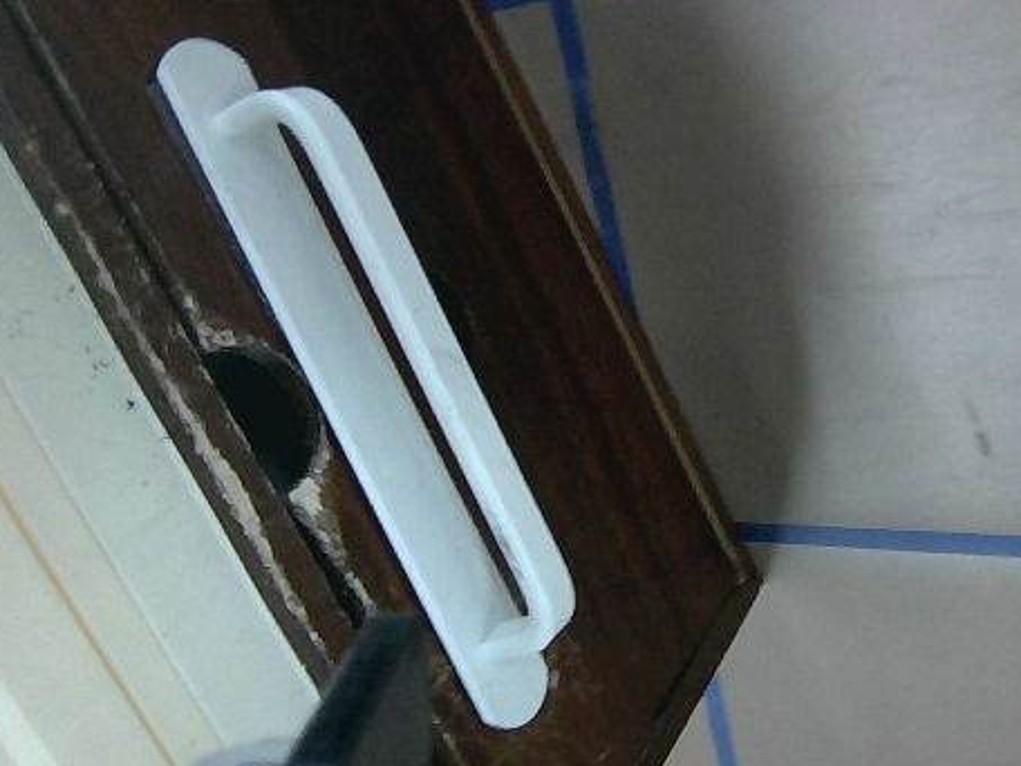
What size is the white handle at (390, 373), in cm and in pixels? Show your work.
Actual size: about 19.9 cm
Edge pixels: (227, 47), (545, 684)
Apparent size = sqrt((545 - 227)^2 + (684 - 47)^2) = 712 px
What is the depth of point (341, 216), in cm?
26.4
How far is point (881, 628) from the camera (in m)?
0.448
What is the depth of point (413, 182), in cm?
34.1
